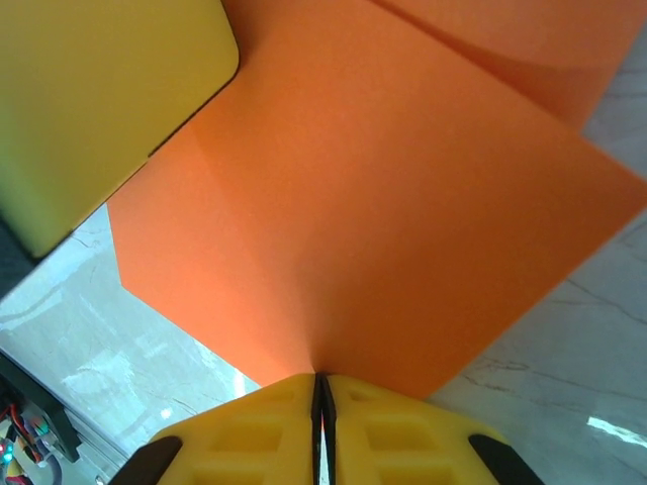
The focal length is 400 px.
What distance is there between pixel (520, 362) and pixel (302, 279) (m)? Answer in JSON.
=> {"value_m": 0.041}
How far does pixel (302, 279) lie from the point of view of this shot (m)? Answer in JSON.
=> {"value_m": 0.079}
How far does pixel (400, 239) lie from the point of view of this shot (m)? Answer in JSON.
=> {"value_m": 0.063}
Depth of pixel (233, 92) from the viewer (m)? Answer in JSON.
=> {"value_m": 0.067}
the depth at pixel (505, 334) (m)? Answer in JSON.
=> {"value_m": 0.061}
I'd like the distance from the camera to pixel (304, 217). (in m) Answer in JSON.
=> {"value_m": 0.072}
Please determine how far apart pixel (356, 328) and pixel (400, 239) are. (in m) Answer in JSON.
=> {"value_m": 0.023}
